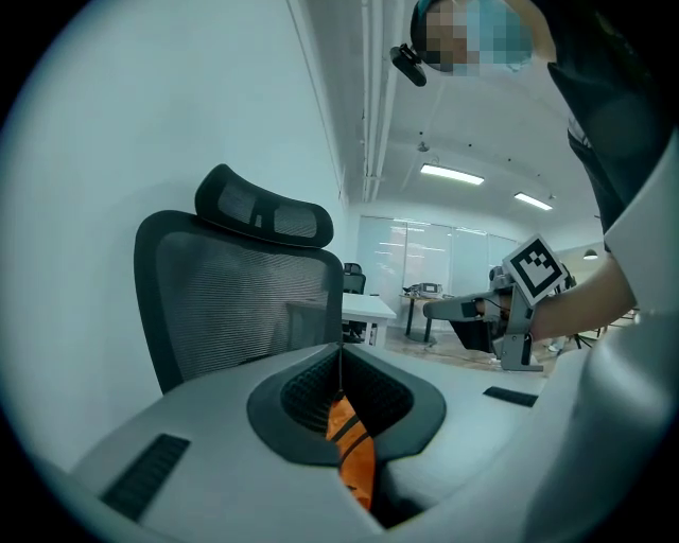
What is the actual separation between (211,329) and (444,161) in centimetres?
435.7

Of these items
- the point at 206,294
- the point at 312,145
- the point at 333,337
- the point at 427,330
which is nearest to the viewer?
the point at 206,294

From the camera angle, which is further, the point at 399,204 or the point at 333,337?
the point at 399,204

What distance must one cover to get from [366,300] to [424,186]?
3.697 meters

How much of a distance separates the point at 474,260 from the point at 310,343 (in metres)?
4.528

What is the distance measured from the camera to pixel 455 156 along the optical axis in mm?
2620

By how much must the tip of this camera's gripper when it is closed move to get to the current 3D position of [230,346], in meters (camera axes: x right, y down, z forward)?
(-0.217, 0.094, 0.143)

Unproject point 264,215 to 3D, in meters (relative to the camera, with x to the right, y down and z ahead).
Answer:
(-0.196, -0.137, 0.379)

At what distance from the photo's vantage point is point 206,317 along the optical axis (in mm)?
242

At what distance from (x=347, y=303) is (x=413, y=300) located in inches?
93.40

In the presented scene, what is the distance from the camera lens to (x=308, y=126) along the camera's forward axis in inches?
33.19

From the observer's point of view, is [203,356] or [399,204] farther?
[399,204]

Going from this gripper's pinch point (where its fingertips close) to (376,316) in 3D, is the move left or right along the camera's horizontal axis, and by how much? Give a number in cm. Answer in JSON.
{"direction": "right", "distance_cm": 18.4}

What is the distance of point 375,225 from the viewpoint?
11.886 feet

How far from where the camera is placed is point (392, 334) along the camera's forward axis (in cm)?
296.8

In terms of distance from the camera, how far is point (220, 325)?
0.253 meters

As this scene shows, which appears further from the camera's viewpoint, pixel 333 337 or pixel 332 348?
pixel 333 337

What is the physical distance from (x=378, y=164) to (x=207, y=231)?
2.781 m

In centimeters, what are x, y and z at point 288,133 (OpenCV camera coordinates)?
(-26.6, -68.3, 64.2)

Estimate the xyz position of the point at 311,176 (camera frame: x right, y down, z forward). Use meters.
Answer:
(-0.219, -0.683, 1.082)

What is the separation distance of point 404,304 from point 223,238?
3.620 metres

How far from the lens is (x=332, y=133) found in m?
1.476

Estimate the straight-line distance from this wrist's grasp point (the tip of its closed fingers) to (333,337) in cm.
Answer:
38.7

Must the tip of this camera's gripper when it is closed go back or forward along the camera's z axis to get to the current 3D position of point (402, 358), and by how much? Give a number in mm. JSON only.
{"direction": "back", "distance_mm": 29}

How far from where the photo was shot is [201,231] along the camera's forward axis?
25.4 centimetres

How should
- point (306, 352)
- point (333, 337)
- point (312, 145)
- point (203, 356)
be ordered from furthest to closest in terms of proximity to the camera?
point (312, 145)
point (333, 337)
point (203, 356)
point (306, 352)

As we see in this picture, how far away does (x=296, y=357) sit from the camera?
0.273 feet
